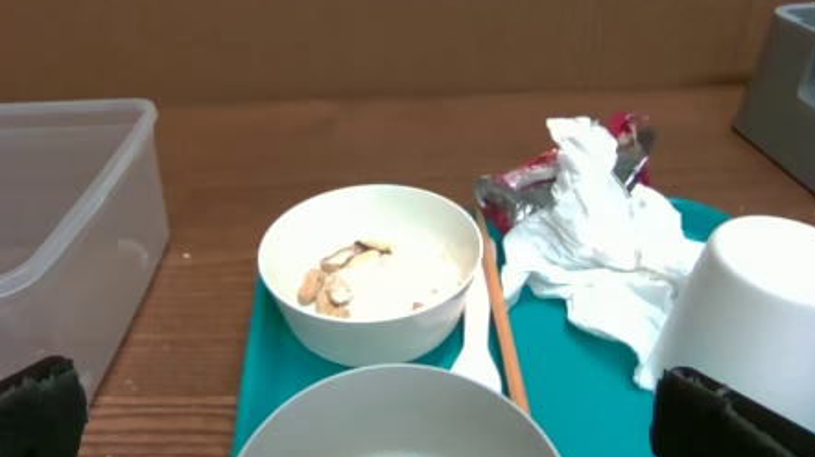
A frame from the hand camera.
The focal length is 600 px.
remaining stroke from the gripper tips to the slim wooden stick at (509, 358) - 15.8 cm.
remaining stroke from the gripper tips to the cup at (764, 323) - 11.2 cm.
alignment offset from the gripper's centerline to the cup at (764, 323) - Right: 15.4 cm, down: 8.0 cm.
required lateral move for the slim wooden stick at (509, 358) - Right.
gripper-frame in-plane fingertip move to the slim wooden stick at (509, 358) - Right: 7.0 cm, down: 13.9 cm.
